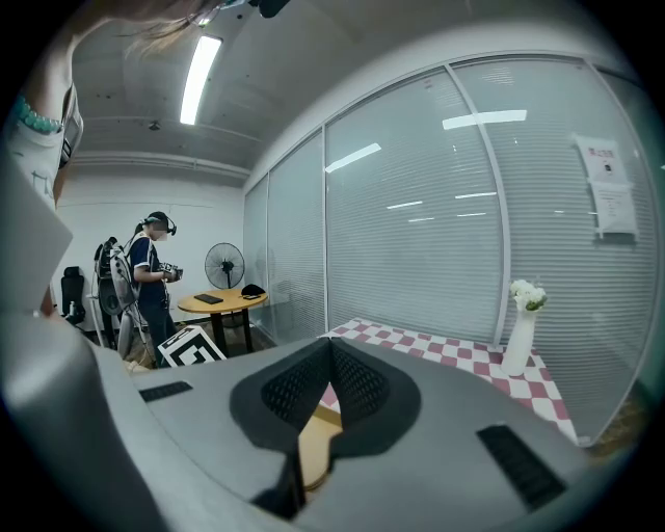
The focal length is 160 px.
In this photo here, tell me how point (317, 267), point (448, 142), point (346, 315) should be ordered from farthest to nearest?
point (317, 267) > point (346, 315) > point (448, 142)

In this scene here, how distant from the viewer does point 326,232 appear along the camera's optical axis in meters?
1.186

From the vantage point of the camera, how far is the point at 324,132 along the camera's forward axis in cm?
114.5

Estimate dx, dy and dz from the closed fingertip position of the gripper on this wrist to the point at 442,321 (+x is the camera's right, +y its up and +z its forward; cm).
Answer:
(54.2, -24.0, 56.2)

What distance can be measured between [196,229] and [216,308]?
1.929 m

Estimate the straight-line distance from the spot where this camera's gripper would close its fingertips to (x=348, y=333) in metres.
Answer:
0.758

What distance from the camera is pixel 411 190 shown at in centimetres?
75.2

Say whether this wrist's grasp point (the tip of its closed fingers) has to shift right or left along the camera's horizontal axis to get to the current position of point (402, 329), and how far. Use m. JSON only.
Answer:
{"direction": "right", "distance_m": 0.371}

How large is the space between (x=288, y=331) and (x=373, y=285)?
1.240 m

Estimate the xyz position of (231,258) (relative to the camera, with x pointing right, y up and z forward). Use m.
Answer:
(-1.792, 0.081, 2.424)

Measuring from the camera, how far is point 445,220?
653 millimetres

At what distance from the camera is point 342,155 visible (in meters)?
1.055

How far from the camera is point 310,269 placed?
132.9cm

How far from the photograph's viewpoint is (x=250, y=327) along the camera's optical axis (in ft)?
8.072

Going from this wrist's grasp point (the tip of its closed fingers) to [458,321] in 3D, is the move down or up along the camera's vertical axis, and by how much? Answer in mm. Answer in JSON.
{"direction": "down", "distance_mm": 229}

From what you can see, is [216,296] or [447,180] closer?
[447,180]

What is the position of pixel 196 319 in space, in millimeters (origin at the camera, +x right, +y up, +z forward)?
(-2586, -1062, 2285)

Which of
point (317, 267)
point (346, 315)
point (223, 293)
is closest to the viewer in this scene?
point (346, 315)

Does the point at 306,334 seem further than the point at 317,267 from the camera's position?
Yes

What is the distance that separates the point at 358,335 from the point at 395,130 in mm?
1222

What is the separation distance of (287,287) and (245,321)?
0.852 metres

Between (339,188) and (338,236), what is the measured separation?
0.358 meters

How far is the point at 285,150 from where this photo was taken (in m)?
1.576

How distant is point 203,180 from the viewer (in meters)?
2.150

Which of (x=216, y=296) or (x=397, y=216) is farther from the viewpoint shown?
(x=216, y=296)

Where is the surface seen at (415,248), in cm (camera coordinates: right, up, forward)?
(41.8, 7.3, 76.5)

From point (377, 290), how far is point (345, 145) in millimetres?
1076
